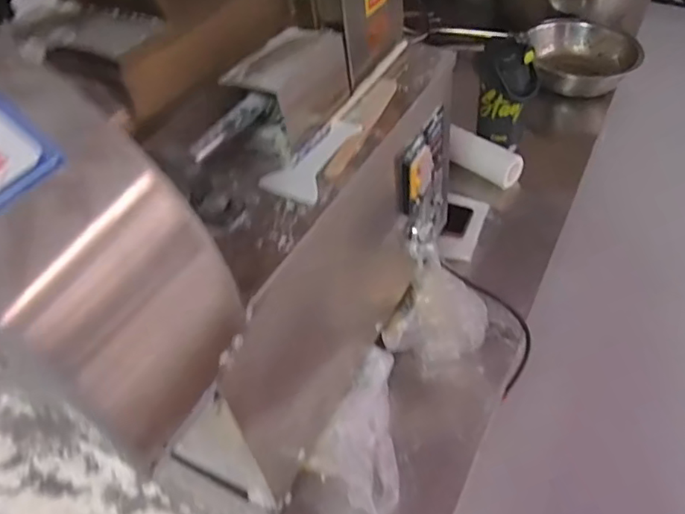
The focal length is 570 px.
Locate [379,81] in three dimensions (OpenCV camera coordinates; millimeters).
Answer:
(47, -214, 693)

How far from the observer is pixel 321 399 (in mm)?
732

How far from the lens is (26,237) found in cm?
32.8

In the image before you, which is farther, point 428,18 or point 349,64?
point 428,18

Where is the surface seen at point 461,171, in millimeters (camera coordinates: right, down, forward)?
(248, -178, 1164)

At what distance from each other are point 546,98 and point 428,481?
3.255 ft

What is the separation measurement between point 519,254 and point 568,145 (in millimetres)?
554

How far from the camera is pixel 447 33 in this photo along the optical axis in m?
1.637

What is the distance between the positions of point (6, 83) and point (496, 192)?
95.1cm

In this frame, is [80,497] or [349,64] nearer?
[349,64]

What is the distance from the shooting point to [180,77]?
52.5 centimetres

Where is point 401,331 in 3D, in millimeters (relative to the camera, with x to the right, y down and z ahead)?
(76, 93, 713)

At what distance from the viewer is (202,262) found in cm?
40.6

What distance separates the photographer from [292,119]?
0.637 m

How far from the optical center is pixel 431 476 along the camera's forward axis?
720 millimetres

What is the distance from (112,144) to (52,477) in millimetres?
550

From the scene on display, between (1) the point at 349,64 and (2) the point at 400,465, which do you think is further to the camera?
(2) the point at 400,465

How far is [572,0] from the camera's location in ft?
4.962

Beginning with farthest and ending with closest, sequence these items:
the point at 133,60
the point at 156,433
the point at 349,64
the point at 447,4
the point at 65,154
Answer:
the point at 447,4, the point at 349,64, the point at 133,60, the point at 156,433, the point at 65,154

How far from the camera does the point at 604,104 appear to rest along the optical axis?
4.354 feet

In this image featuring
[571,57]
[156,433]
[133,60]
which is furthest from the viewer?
[571,57]

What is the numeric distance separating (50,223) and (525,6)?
57.76 inches

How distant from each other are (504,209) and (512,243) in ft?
0.595
